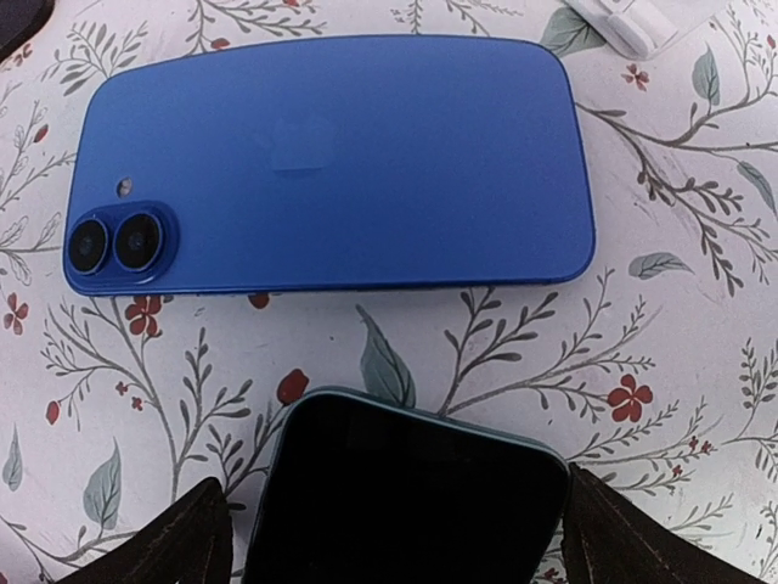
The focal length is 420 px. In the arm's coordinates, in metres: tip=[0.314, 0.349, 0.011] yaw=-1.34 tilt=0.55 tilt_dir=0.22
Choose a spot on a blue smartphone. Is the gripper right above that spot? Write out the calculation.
Blue smartphone: at (384, 493)
Going straight down, the gripper lands at: (396, 501)
Offset right in the picture ≈ -0.002 m
Offset up in the picture ≈ 0.003 m
Picture right, in the arm's axes = (cos(yaw), sin(yaw)) = (cos(-1.34), sin(-1.34)) = (0.229, -0.973)
Picture up, in the arm's axes = (-sin(yaw), cos(yaw)) = (0.973, 0.229)
Move = offset right · picture right + offset up · picture up = -0.002 · (0.229, -0.973) + 0.003 · (0.973, 0.229) = (0.002, 0.003) m
Goal = tip + move = (0.314, 0.349) + (0.002, 0.003) = (0.316, 0.352) m
Length of the move = √(0.002² + 0.003²) = 0.004 m
Lined up (within 0.02 m)? 0.004 < 0.02, so yes
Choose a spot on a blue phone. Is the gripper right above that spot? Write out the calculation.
Blue phone: at (344, 163)
Going straight down, the gripper lands at: (396, 501)
Offset right in the picture ≈ -0.010 m
Offset up in the picture ≈ 0.083 m
Picture right, in the arm's axes = (cos(yaw), sin(yaw)) = (cos(-1.34), sin(-1.34)) = (0.229, -0.973)
Picture up, in the arm's axes = (-sin(yaw), cos(yaw)) = (0.973, 0.229)
Move = offset right · picture right + offset up · picture up = -0.010 · (0.229, -0.973) + 0.083 · (0.973, 0.229) = (0.078, 0.029) m
Goal = tip + move = (0.314, 0.349) + (0.078, 0.029) = (0.392, 0.378) m
Length of the move = √(0.078² + 0.029²) = 0.083 m
Lined up (within 0.02 m)? 0.083 ≥ 0.02, so no
